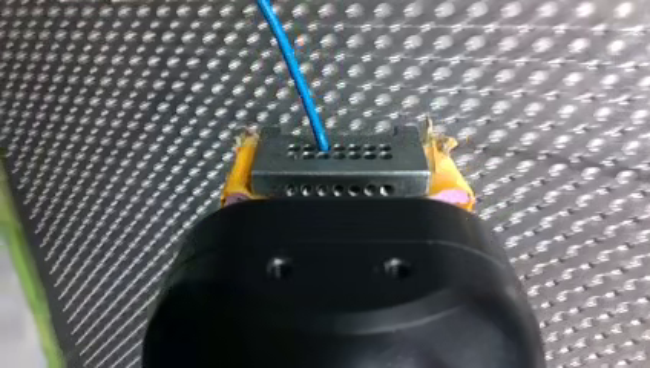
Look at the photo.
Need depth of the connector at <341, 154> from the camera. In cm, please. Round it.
Depth: 13cm.
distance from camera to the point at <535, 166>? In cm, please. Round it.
Looks like 31cm.
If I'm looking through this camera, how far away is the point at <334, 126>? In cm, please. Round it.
The camera is 36cm from the point at <334, 126>.
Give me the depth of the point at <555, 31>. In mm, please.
Roughly 277mm.
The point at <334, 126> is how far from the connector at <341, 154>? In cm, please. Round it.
Roughly 23cm.
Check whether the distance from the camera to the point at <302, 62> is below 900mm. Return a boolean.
True
